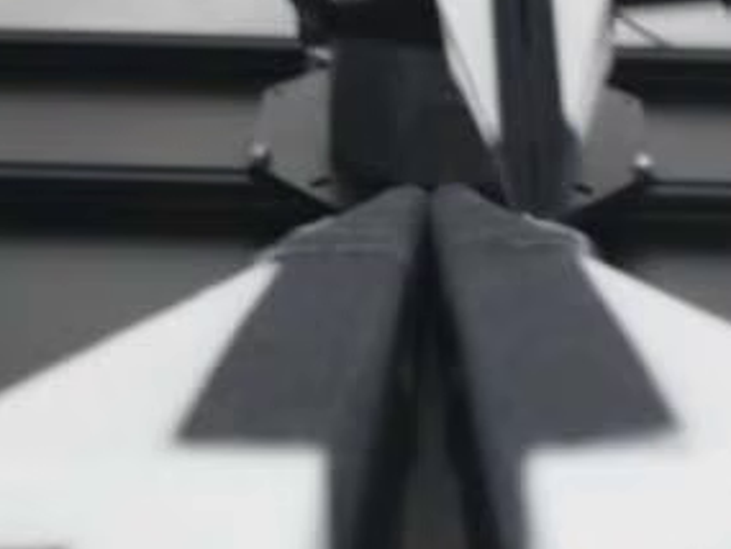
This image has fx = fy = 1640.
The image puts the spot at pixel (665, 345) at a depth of 8.2 cm.
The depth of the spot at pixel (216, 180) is 76.5 cm.
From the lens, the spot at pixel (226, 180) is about 76.5 cm away.
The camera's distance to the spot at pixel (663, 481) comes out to 6.6 cm.
